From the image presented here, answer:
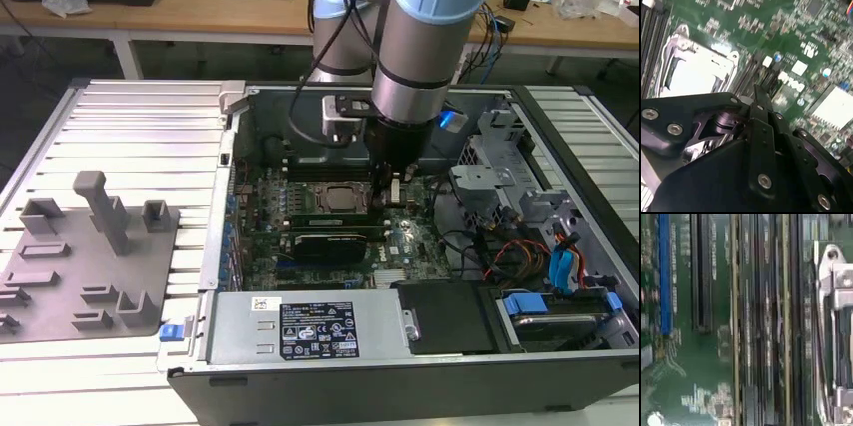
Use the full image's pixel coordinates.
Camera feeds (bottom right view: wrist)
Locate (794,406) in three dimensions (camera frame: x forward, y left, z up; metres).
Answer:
(0.210, -0.025, -0.045)

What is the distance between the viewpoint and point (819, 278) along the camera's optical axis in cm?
19.8

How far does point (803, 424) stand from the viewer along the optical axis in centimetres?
21.0

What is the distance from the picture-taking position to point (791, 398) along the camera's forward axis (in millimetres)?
209

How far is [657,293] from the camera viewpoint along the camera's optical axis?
0.203 meters

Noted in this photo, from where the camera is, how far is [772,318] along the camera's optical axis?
206 mm

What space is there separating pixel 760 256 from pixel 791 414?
8.5 centimetres

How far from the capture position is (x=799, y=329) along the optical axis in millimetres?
207

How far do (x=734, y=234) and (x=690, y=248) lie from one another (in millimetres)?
24

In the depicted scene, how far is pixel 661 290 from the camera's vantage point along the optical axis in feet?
0.675

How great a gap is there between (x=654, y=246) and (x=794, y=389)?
10.4cm

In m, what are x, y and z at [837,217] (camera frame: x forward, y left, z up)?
(0.203, -0.048, 0.054)

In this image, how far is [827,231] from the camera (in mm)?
203

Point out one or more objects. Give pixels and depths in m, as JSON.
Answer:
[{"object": "motherboard", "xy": [694, 406], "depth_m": 0.212}]

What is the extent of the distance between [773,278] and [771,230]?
25mm
